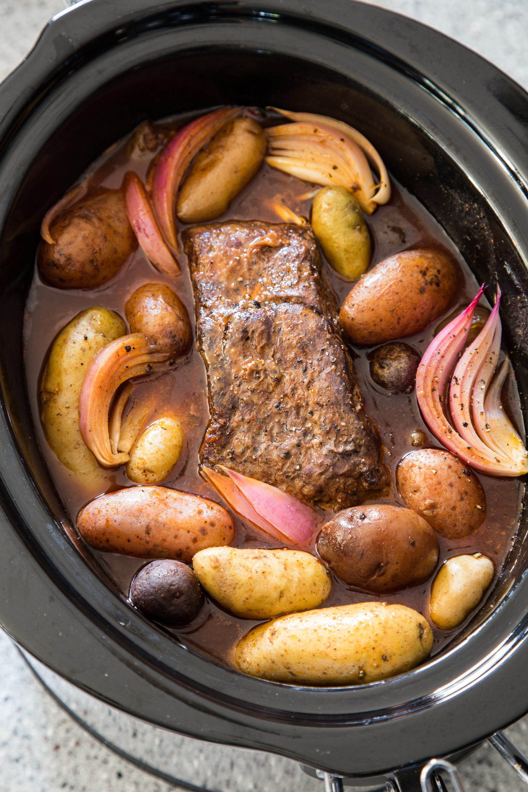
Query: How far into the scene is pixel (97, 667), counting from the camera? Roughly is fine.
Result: roughly 32 cm
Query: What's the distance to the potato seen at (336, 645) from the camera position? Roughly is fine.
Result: roughly 35 cm
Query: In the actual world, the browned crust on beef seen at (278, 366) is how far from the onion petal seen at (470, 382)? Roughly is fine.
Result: roughly 10 cm
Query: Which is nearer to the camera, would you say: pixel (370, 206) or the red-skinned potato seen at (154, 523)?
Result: the red-skinned potato seen at (154, 523)
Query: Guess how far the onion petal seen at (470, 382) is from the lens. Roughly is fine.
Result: roughly 40 cm
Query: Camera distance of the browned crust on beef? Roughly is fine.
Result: roughly 39 cm
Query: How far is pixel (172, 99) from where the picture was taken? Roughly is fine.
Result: roughly 42 cm
